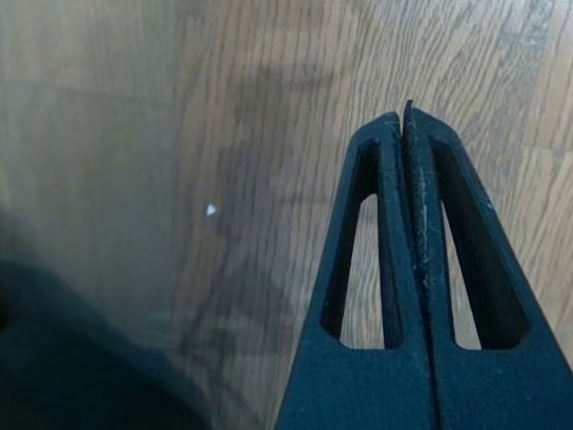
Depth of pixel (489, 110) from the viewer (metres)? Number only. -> 0.474
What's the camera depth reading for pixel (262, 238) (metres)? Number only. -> 0.544
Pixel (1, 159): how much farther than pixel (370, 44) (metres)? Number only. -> 0.083
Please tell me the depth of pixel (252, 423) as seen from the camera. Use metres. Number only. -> 0.628
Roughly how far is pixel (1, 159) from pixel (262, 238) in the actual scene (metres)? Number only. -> 0.213
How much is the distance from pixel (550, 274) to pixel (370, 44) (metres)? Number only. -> 0.235
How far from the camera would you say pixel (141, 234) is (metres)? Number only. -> 0.559
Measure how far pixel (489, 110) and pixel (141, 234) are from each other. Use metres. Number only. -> 0.290
